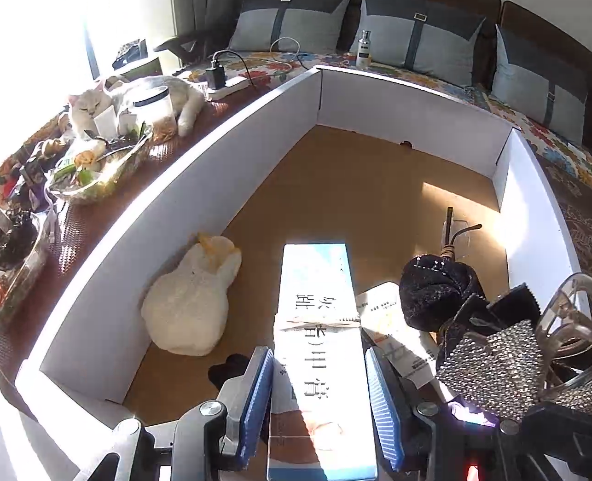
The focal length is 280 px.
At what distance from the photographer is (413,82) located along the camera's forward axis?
2.936ft

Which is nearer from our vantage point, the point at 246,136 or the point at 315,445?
the point at 315,445

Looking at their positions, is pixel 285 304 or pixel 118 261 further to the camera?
pixel 118 261

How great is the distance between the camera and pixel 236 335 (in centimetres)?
20.7

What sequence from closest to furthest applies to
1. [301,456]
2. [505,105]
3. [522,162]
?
[301,456]
[522,162]
[505,105]

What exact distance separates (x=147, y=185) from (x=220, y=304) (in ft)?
1.240

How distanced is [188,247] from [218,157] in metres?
0.079

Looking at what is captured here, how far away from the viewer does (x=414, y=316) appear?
17.6 centimetres

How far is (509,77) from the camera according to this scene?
0.842 meters

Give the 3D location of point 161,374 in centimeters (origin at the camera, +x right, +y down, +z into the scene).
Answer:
(-10.7, 9.9, 18.4)

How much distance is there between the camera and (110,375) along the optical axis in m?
0.153

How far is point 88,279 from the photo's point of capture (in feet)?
0.431

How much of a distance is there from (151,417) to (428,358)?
209 millimetres

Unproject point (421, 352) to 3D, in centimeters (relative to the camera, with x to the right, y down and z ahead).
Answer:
(8.7, 7.6, 17.1)

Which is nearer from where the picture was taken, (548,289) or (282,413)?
(282,413)

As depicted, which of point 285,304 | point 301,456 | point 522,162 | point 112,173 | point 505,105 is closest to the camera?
point 301,456

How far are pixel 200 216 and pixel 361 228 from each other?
15.4cm

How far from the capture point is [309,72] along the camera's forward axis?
0.355 metres

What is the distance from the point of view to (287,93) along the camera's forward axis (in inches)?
11.99

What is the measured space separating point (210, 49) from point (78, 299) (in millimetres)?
1563

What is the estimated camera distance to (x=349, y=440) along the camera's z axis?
0.263 ft

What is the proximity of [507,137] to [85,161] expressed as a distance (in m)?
0.692

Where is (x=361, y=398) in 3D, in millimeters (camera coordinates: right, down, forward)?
(24, 59, 92)
